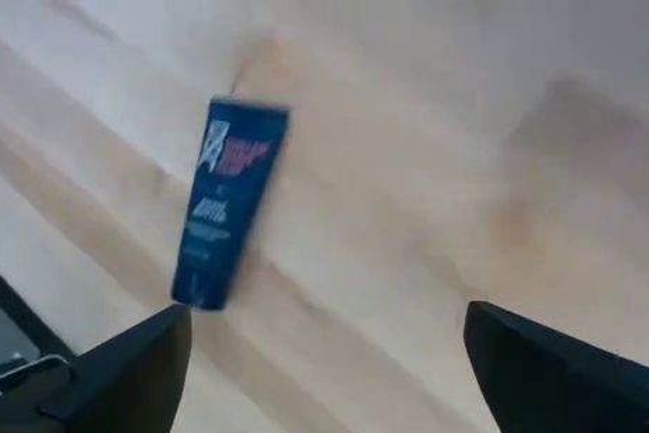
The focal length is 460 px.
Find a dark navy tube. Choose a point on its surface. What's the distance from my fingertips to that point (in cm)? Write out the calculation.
Where the fingertips would meet: at (339, 331), depth ≈ 10.9 cm
Dark navy tube: at (246, 125), depth ≈ 21.8 cm
Forward = object depth - fingertip depth = 21.8 - 10.9 = 10.9 cm
Right of the fingertips ≈ -3.4 cm
Down from the fingertips ≈ -7.9 cm
Distance = sqrt(forward^2 + right^2 + down^2) = sqrt(10.9^2 + (-3.4)^2 + (-7.9)^2) = 13.9 cm
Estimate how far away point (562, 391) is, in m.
0.075
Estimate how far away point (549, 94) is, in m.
0.174
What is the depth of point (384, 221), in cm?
20.5
